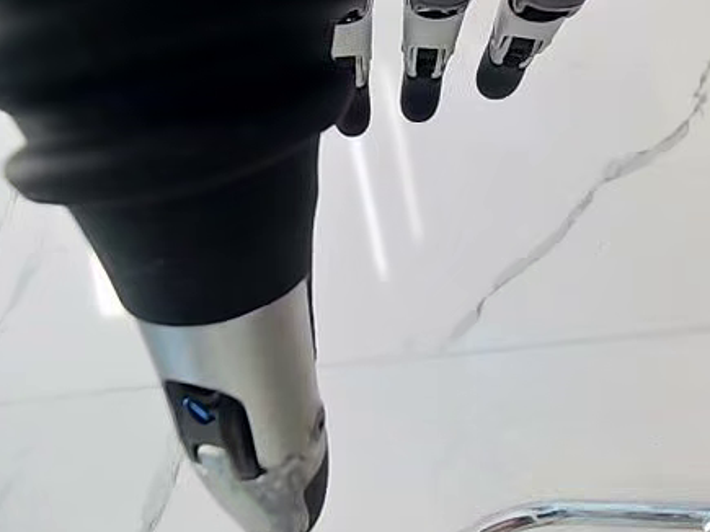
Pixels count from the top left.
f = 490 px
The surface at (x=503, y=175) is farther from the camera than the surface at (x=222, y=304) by forty-seven centimetres.
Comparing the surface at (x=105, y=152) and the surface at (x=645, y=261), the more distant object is the surface at (x=645, y=261).
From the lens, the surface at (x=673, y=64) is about forty-eight centimetres away.
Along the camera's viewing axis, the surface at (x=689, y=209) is forty-eight centimetres out.
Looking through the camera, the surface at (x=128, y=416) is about sixty-one centimetres away.
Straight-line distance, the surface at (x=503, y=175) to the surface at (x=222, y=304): fifty-one centimetres.
